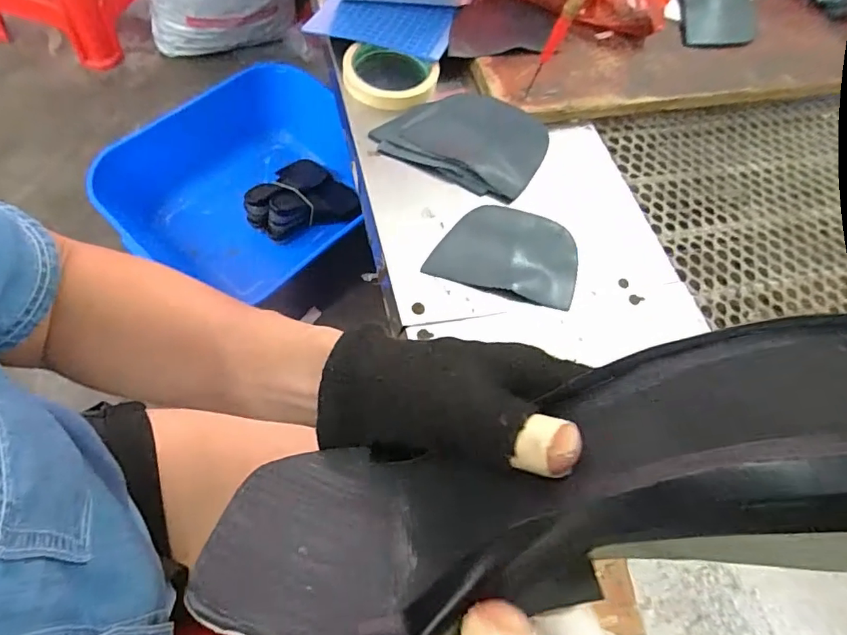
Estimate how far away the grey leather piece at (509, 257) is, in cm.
41.9
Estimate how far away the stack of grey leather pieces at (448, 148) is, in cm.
46.9
